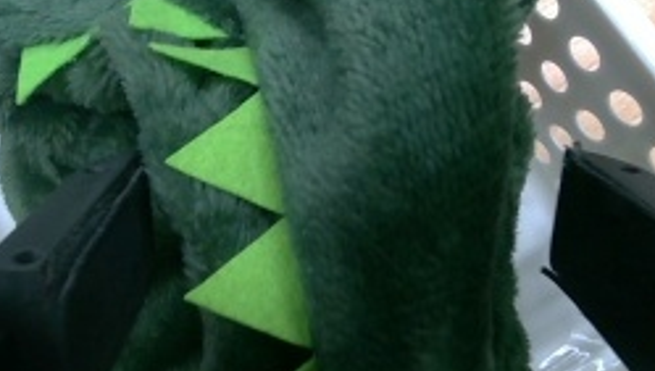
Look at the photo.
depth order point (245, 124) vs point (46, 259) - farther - point (245, 124)
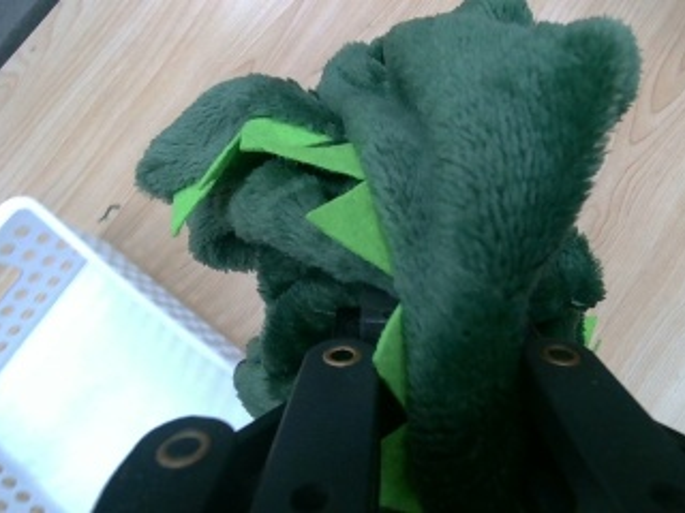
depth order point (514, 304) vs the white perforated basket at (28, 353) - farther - the white perforated basket at (28, 353)
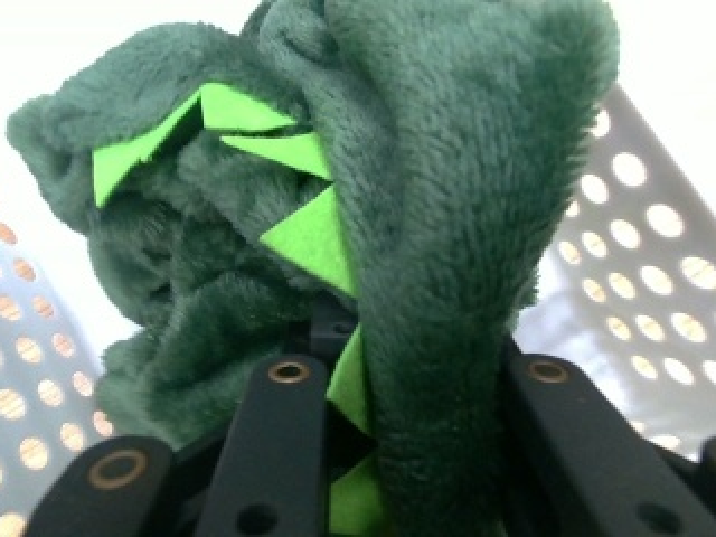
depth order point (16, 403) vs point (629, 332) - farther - point (629, 332)
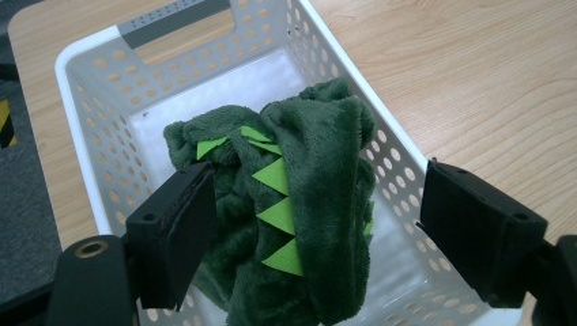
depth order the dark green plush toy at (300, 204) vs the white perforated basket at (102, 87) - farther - the white perforated basket
